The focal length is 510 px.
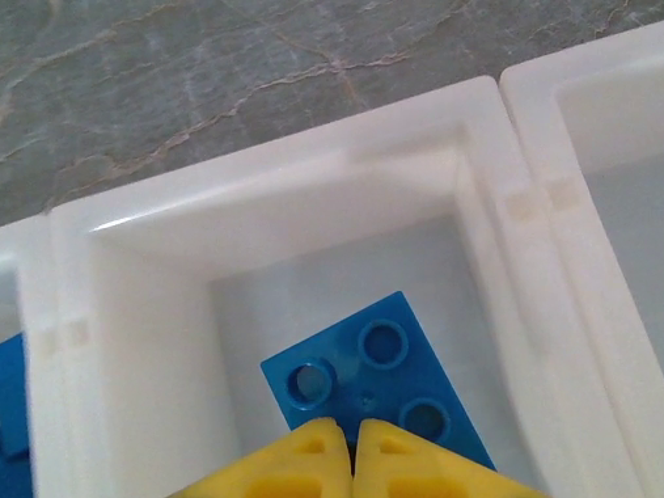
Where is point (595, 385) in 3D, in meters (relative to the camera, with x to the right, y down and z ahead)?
(0.054, 0.028, 0.103)

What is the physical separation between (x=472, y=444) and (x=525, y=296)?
3.6 centimetres

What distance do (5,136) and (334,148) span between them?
0.651 ft

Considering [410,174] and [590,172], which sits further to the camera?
[590,172]

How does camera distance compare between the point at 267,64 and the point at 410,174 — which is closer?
the point at 410,174

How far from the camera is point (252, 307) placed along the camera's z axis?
0.657 ft

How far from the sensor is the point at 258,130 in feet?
0.729

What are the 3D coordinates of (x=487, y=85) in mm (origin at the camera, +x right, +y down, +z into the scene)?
(37, -39, 121)

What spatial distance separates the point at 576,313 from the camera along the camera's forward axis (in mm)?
106

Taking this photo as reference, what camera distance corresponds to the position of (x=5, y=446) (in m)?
0.174

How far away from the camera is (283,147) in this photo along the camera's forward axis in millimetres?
129

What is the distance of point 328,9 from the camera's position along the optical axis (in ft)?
0.753

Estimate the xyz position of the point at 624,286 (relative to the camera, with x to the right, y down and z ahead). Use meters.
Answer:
(0.062, 0.008, 0.105)

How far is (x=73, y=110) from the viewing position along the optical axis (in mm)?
244

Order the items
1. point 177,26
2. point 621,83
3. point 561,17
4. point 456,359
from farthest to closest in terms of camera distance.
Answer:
point 177,26
point 561,17
point 456,359
point 621,83

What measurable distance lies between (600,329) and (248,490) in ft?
0.256

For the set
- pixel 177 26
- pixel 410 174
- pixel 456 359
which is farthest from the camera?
pixel 177 26

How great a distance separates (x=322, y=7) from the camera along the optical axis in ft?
0.756

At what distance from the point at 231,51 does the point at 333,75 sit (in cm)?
5.0

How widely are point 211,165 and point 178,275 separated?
0.058m

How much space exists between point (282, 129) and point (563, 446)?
163mm

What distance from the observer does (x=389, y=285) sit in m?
0.192

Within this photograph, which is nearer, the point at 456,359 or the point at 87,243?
the point at 87,243
